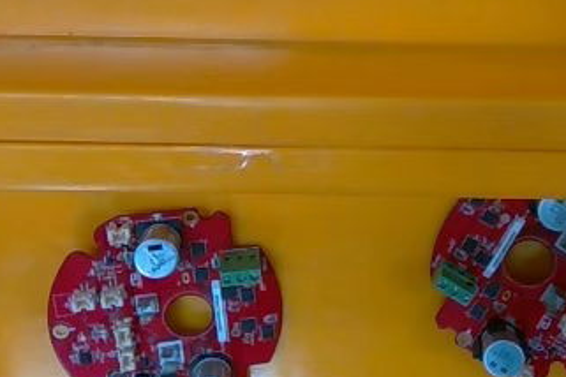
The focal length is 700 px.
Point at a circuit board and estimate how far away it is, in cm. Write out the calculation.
Position in the image: (113, 317)
Opposite edges: (50, 327), (281, 301)
Apparent size = sqrt((281 - 50)**2 + (327 - 301)**2) = 232 px
Real size ~ 9.1 cm
Distance from the camera = focal length * real size / apparent size = 700 * 9.1 / 232 = 27.5 cm
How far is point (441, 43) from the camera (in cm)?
25.7
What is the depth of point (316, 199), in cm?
27.4
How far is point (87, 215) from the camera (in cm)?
27.3
